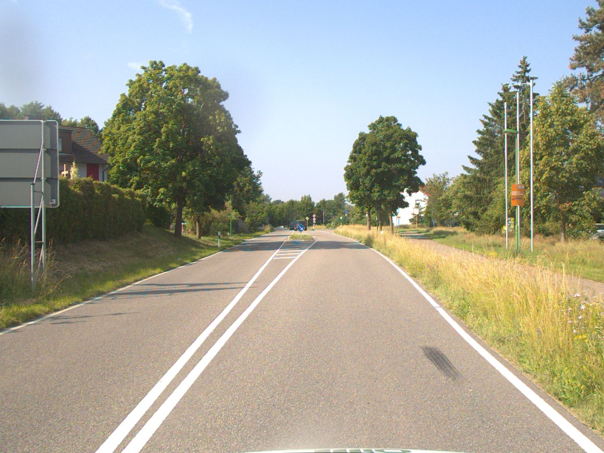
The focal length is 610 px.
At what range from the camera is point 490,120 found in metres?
65.0

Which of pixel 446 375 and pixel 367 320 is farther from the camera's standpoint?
pixel 367 320

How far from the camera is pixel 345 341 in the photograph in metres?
7.84

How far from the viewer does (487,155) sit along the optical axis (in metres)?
63.4

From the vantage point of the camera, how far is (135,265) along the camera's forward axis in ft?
71.3

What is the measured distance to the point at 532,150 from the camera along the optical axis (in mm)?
28871

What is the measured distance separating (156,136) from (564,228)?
26.7 m

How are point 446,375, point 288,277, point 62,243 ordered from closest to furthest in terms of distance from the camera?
point 446,375
point 288,277
point 62,243

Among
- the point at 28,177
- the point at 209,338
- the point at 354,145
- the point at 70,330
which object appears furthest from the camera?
the point at 354,145

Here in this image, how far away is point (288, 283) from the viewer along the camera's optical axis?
50.4 ft

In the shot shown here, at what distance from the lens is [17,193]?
43.3 ft

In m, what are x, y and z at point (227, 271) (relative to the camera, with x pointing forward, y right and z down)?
(19.67, -2.37, 1.37)

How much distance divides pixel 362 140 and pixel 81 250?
1344 inches

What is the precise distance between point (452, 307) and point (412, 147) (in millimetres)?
42300

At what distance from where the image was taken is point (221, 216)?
52.5 meters

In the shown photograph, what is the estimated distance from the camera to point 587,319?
23.5ft

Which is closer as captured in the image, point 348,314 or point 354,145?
point 348,314

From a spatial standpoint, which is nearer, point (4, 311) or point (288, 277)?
point (4, 311)

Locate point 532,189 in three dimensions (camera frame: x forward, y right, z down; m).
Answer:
(33.17, 12.77, -1.94)

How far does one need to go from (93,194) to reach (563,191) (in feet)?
79.4

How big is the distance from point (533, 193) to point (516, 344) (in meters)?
27.8

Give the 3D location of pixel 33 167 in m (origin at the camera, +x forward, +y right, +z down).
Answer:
(13.19, -5.69, -1.19)

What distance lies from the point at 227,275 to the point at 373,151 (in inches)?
1384
